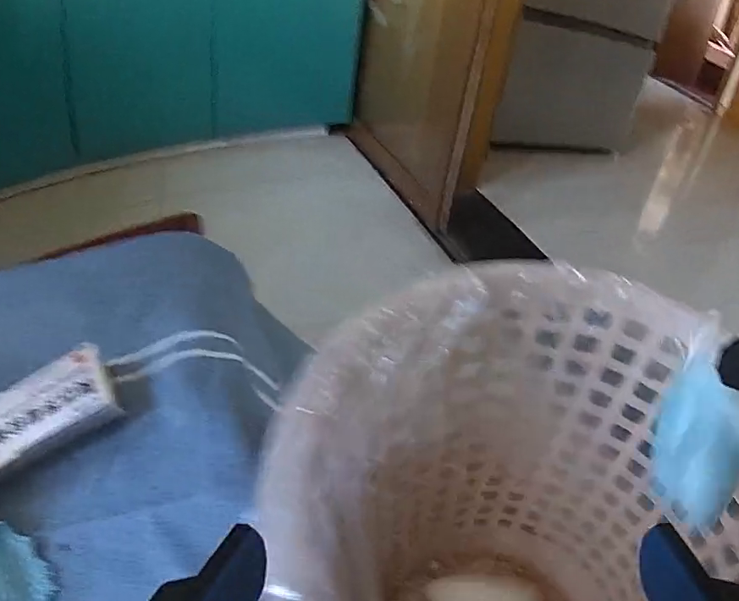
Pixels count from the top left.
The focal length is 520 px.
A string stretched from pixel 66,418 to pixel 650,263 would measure 1.42 m.
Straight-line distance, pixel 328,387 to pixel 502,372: 0.13 m.
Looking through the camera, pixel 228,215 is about 1.23 m away.
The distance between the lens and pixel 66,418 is 0.20 m.
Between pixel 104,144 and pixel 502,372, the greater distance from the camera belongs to pixel 104,144.
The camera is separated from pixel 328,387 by 0.19 m.
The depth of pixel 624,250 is 1.32 m.
